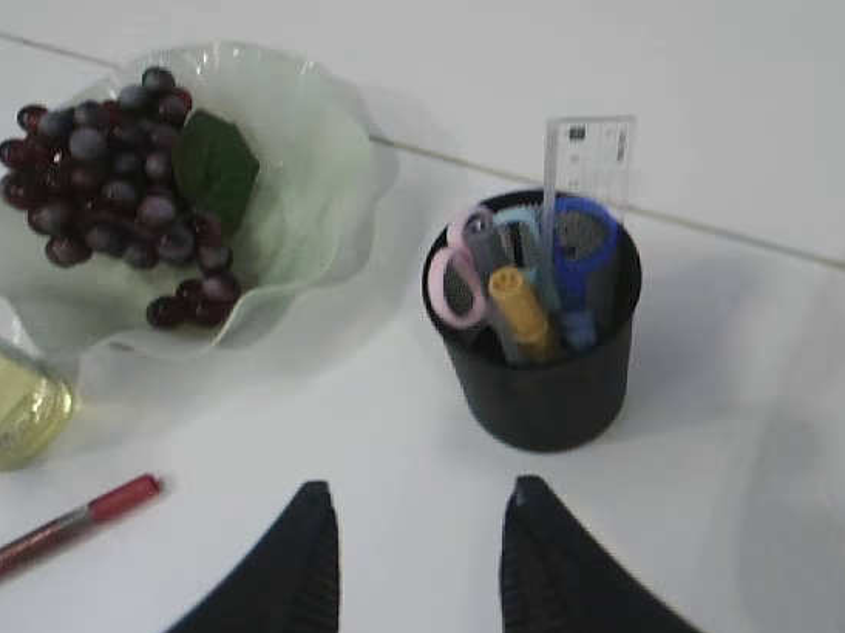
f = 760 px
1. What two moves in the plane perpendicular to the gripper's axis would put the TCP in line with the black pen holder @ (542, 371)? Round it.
Right: 5 centimetres; down: 5 centimetres
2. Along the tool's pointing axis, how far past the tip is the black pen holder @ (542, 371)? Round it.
14 centimetres
